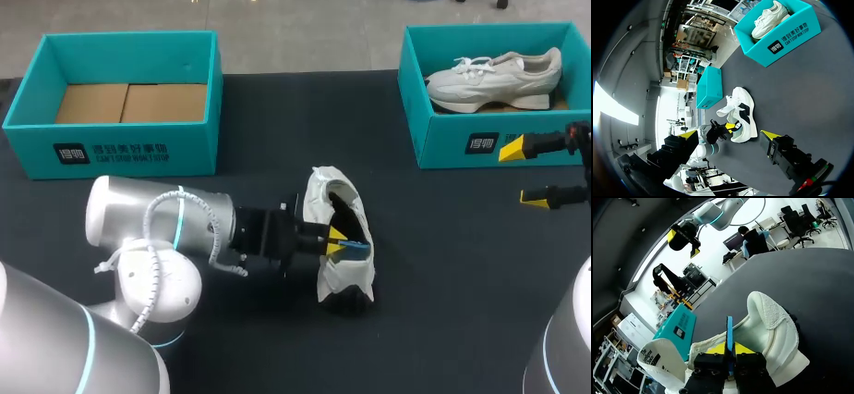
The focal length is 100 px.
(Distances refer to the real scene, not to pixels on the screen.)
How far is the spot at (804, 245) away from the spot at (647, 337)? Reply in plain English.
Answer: roughly 4.99 metres
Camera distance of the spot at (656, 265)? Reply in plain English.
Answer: Close to 2.74 metres.
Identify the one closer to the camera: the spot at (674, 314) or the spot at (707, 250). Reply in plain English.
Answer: It looks like the spot at (674, 314) is nearer.
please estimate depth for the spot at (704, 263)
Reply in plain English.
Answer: About 2.90 metres from the camera.
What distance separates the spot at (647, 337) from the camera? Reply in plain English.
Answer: 2.24 metres from the camera.
